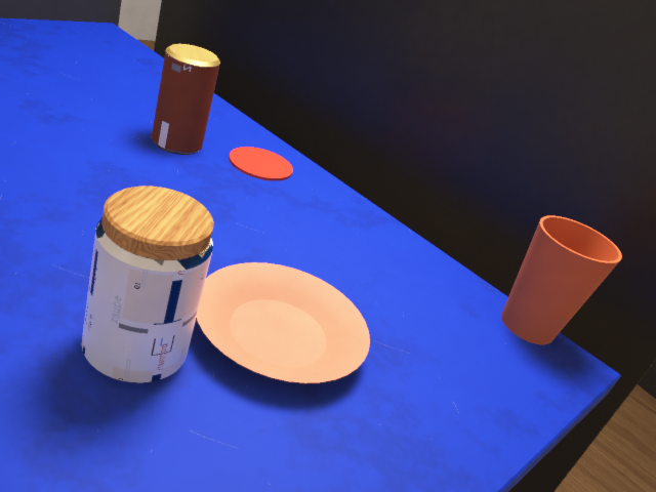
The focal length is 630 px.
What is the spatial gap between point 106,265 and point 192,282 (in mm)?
57

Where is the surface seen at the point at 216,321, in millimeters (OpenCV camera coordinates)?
(-94, 63, 528)

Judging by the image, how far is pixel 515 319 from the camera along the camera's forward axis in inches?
26.32

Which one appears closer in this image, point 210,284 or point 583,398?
point 210,284

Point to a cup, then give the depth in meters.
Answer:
(557, 278), 0.623 meters

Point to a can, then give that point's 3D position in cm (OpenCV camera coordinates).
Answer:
[185, 98], at (-17.1, -17.6, 74.7)

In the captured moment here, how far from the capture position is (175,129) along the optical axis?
76.7 centimetres

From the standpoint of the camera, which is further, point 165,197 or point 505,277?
point 505,277

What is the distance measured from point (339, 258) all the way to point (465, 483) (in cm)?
28.4

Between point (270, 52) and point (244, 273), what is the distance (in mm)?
593

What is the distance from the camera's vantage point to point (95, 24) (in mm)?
1126

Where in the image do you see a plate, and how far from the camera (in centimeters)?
(283, 323), 56.4 centimeters

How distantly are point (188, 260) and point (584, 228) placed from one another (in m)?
0.44

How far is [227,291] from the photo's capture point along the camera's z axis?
0.56 meters

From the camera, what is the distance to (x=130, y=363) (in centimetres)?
44.0

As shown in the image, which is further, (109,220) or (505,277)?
(505,277)

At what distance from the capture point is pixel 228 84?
115.0 cm

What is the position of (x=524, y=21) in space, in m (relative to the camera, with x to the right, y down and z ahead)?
(0.234, -0.269, 0.775)

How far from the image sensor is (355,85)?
0.96 m

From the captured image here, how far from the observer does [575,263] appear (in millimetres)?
608

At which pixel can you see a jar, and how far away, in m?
(146, 283), 0.405 m
